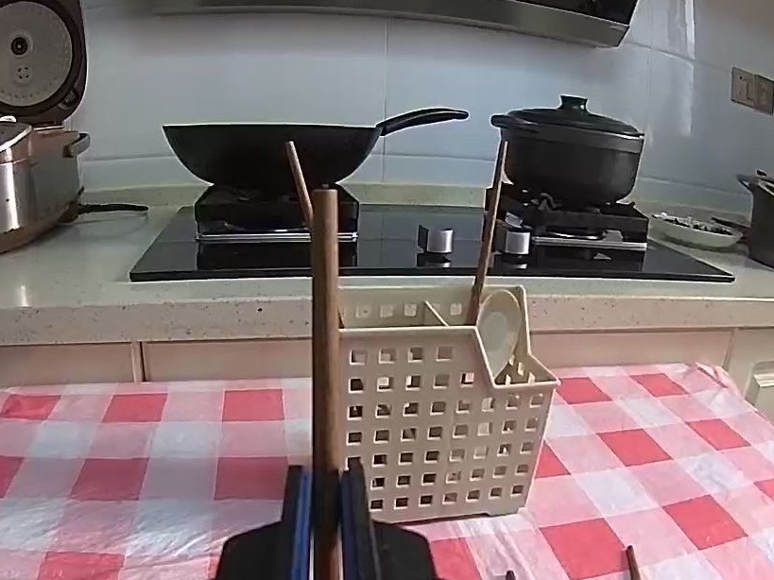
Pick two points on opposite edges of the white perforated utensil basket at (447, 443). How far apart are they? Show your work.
True span ≈ 16.4 cm
Edge pixels: (444, 286), (452, 517)
Span in the image = √((452 − 444)² + (517 − 286)²) = 231 px
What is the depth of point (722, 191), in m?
1.22
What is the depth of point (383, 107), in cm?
107.2
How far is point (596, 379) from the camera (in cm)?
61.4
